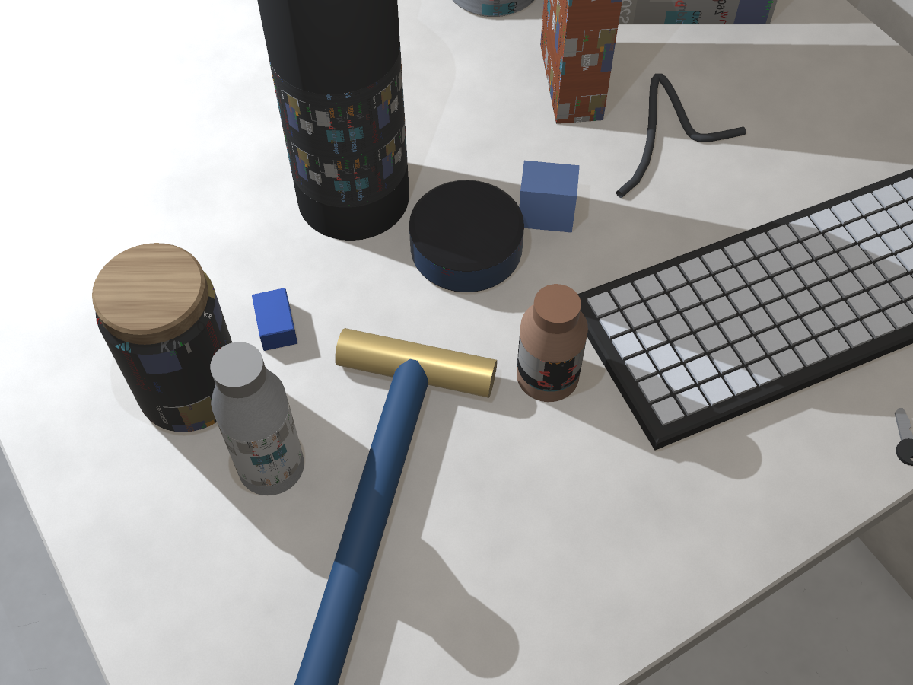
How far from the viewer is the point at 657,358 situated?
75.8 centimetres

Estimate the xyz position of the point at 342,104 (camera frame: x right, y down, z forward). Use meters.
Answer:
(-0.074, -0.155, 0.712)

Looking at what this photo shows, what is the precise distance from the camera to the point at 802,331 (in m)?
0.77

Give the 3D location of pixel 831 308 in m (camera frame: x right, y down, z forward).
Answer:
(0.269, -0.024, 0.780)

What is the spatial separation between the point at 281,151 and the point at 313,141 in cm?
14.5

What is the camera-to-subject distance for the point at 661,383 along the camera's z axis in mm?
748

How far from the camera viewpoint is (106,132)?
0.89 meters

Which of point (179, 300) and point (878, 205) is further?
point (878, 205)

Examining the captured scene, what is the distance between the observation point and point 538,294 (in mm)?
698

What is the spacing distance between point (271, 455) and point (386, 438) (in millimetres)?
80

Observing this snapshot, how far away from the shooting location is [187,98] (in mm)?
914

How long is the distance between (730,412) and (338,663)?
0.31 metres

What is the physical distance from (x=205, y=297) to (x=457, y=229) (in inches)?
8.27

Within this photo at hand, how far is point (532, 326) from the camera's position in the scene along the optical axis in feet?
2.31

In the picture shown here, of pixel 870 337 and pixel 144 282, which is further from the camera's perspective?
pixel 870 337

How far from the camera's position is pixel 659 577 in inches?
27.24

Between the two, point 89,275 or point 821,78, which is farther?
point 821,78

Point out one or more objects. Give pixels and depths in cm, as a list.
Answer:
- can [466, 235]: 79.3 cm
